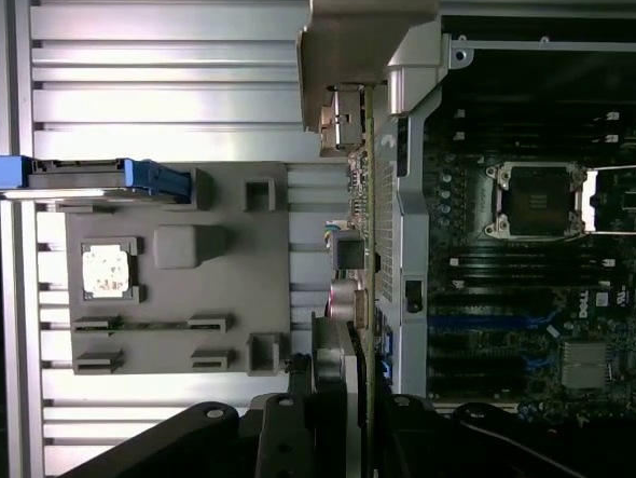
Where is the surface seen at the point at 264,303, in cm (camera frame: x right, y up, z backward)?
(-5.3, -6.5, -42.3)

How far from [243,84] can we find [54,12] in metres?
0.197

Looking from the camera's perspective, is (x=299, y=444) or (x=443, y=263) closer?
(x=299, y=444)

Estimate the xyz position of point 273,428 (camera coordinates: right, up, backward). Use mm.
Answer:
(-10, -42, -92)

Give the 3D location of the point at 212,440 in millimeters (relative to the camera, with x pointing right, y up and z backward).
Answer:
(-23, -45, -93)

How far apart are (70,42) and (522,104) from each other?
44.2 cm

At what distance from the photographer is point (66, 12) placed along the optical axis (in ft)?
1.345

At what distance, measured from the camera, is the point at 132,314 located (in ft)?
1.375

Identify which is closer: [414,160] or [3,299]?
[414,160]

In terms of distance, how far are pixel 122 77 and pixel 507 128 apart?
1.233ft

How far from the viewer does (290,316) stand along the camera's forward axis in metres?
0.428

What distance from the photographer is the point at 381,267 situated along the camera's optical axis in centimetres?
32.2

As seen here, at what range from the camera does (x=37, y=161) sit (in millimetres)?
264

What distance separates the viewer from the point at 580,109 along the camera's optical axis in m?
0.403

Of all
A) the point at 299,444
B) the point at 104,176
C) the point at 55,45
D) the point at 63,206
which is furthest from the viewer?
the point at 55,45

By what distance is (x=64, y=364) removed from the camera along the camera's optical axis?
42.9 centimetres

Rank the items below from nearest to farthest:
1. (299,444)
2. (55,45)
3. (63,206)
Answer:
(299,444) < (63,206) < (55,45)

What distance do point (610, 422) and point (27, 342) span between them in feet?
1.944

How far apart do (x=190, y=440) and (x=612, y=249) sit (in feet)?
1.488

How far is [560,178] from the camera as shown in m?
0.407

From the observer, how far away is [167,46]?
414 millimetres

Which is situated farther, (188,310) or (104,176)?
(188,310)

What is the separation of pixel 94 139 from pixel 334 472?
0.413 meters
